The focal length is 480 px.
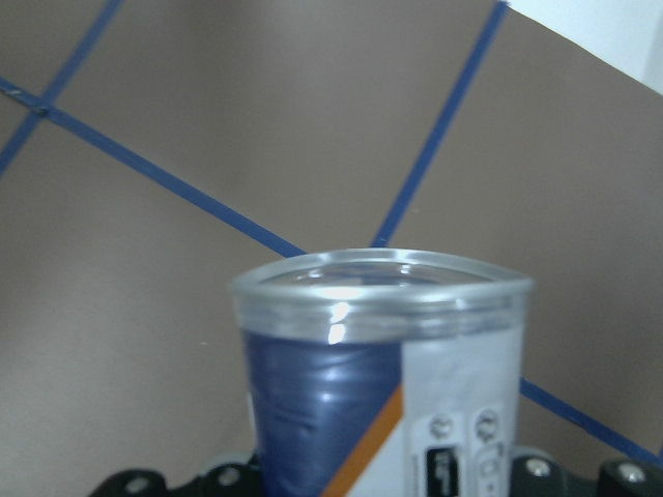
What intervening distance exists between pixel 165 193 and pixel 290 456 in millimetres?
245

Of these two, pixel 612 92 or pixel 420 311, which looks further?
pixel 612 92

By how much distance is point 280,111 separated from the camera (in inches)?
13.03

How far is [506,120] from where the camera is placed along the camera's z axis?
340 millimetres

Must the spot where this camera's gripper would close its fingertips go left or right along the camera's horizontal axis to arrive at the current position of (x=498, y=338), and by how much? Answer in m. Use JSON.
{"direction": "right", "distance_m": 0.075}

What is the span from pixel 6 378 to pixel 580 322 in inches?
14.74

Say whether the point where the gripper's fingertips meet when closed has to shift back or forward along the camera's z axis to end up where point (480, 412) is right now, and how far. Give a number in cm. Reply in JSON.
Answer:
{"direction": "back", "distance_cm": 4.2}

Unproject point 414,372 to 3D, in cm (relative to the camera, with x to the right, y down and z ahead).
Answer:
(1.9, 2.8, 11.1)

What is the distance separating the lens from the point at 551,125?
34.2 centimetres

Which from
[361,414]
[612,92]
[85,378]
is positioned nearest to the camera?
[361,414]

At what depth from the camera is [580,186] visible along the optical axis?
33.7cm

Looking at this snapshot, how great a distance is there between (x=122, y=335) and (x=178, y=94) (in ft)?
0.54

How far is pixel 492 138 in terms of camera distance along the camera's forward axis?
338 mm

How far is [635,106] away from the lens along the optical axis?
348 mm

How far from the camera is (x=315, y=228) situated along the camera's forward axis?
323 millimetres

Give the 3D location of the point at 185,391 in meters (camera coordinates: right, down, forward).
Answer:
(-0.093, 0.090, 0.305)

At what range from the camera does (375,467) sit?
10.6 cm

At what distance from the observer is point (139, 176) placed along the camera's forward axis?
32.0cm

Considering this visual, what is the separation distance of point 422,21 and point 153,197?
0.741ft

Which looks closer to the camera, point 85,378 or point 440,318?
point 440,318

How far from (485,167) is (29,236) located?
0.31 meters

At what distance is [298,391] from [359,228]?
21.5 cm

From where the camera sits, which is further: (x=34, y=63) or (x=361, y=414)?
(x=34, y=63)

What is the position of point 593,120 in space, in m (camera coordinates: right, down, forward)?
(0.187, -0.093, 0.344)

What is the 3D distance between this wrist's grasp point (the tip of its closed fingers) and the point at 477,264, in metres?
0.19

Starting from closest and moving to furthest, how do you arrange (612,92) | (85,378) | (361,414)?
1. (361,414)
2. (85,378)
3. (612,92)

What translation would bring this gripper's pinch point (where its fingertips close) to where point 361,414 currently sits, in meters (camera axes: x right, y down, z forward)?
(-0.006, -0.020, -0.051)
